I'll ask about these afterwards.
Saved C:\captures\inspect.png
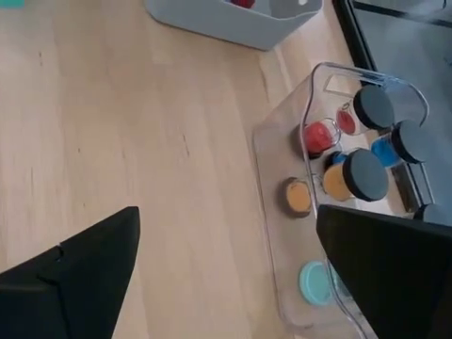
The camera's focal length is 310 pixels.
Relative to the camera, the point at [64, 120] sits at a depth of 10.2 in.
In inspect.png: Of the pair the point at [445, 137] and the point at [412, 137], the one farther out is the point at [445, 137].
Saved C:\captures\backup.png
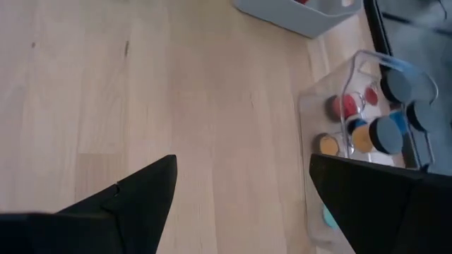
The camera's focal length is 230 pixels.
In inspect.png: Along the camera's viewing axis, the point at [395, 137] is 12.3 in out.
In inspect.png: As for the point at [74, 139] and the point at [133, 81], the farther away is the point at [133, 81].
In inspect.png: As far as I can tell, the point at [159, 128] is 11.9 in from the camera.
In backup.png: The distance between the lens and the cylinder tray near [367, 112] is 13.4 in.
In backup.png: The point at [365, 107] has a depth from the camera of 13.2 in.
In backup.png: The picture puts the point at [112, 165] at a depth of 9.3 in.
